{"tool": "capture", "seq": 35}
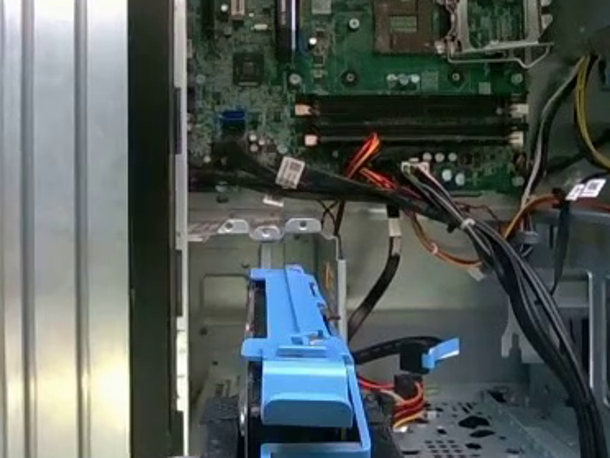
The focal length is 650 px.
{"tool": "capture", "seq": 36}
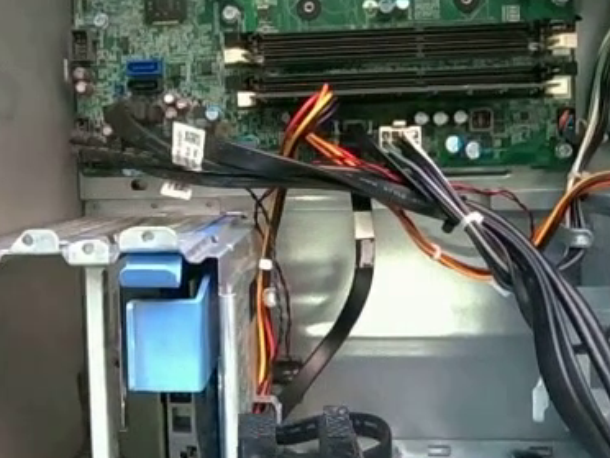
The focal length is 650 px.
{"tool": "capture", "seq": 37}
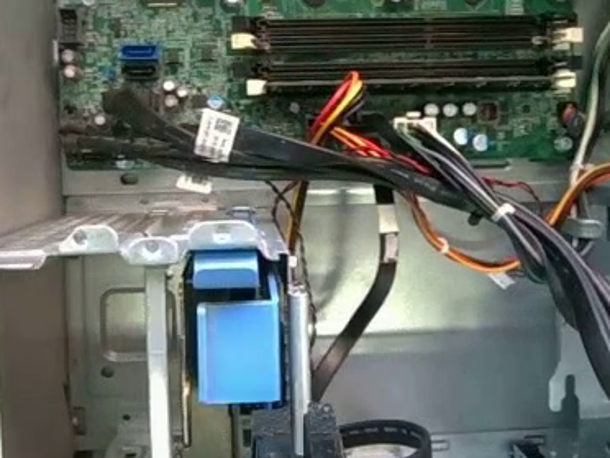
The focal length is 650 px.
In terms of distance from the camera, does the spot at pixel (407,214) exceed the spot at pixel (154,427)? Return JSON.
{"estimate": true}
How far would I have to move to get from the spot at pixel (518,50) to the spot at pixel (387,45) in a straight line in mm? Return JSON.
{"estimate_mm": 63}
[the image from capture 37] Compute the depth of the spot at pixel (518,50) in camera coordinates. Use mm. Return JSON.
{"estimate_mm": 307}
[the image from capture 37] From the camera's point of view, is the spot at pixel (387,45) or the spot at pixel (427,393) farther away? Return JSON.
{"estimate": "spot at pixel (427,393)"}
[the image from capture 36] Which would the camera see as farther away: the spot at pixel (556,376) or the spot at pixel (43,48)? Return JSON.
{"estimate": "spot at pixel (43,48)"}
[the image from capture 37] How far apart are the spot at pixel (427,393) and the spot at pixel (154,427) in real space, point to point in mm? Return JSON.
{"estimate_mm": 202}
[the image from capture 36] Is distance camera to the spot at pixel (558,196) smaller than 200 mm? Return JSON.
{"estimate": false}
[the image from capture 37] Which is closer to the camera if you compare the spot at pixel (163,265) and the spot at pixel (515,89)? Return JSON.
{"estimate": "spot at pixel (163,265)"}
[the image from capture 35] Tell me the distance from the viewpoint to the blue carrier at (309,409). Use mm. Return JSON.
{"estimate_mm": 125}
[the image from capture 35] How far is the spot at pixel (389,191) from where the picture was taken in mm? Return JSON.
{"estimate_mm": 403}
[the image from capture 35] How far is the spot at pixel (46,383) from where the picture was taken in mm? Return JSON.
{"estimate_mm": 472}
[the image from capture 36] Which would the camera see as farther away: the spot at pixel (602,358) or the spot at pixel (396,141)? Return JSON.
{"estimate": "spot at pixel (396,141)"}
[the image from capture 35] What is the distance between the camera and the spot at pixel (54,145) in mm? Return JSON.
{"estimate_mm": 459}
